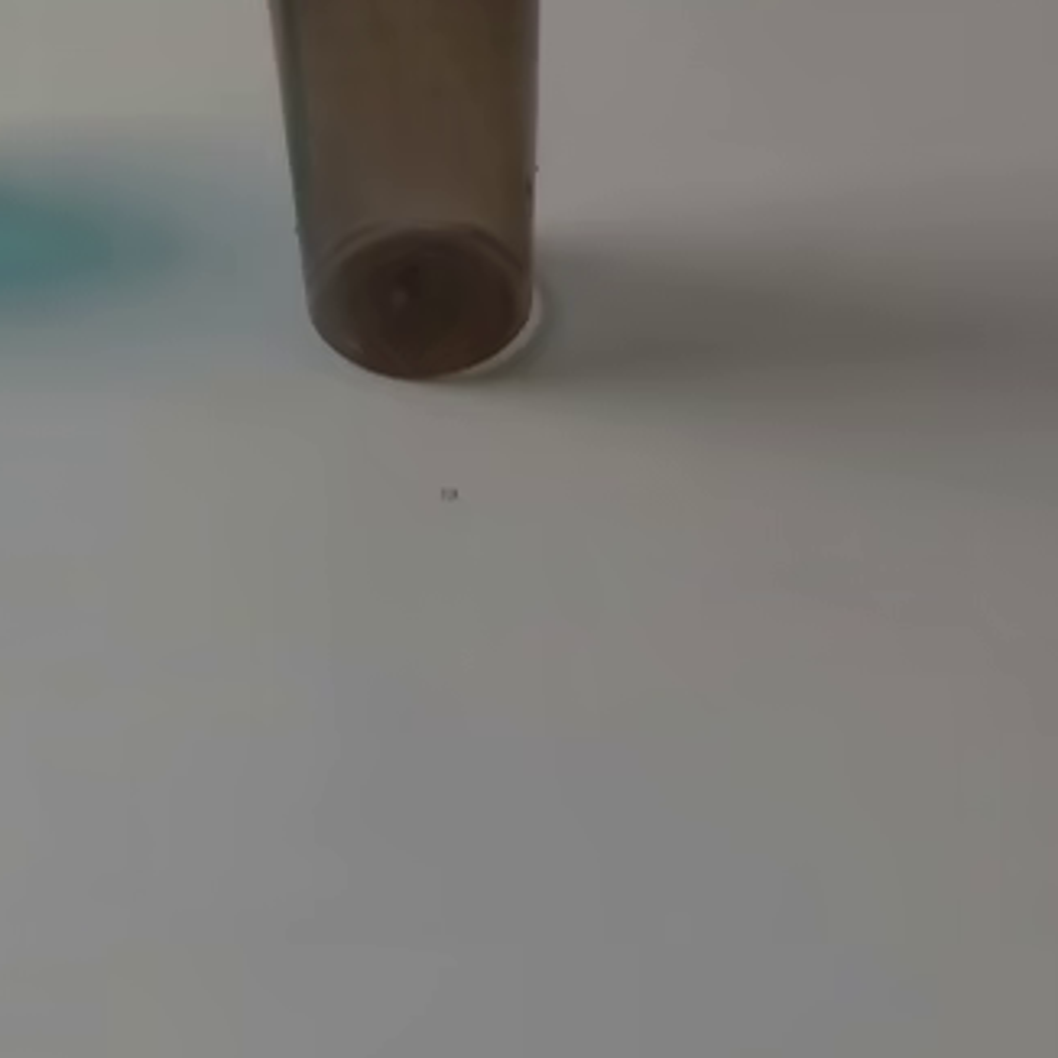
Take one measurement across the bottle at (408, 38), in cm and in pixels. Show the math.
Physical span: about 5.9 cm
Endpoints: (274, 38), (537, 38)
Apparent span = 537 - 274 = 263 px
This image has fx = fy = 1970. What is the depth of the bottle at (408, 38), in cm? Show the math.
Distance = focal length * physical span / apparent span = 1970 * 5.9 / 263 = 44.2 cm
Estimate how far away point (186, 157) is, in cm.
56.1
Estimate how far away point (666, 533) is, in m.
0.47
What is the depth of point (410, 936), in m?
0.40
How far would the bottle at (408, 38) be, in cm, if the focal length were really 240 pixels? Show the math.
Distance = focal length * physical span / apparent span = 240 * 5.9 / 263 = 5.4 cm
